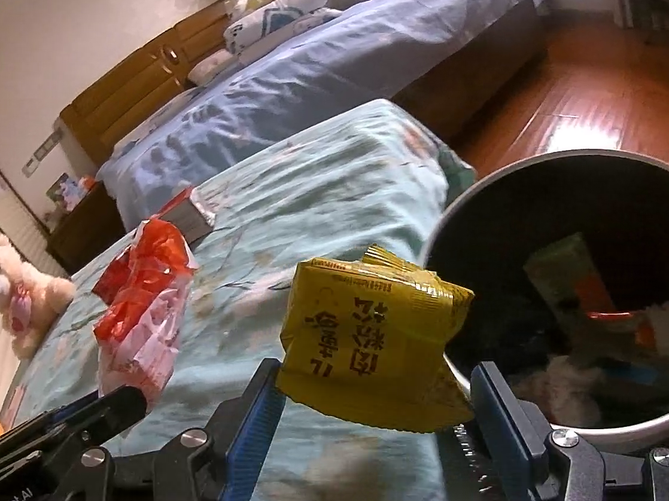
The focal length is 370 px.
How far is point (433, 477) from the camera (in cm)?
12.7
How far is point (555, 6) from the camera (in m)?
1.745
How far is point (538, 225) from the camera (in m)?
0.256
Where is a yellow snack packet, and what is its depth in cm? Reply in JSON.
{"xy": [368, 333], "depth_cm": 10.3}
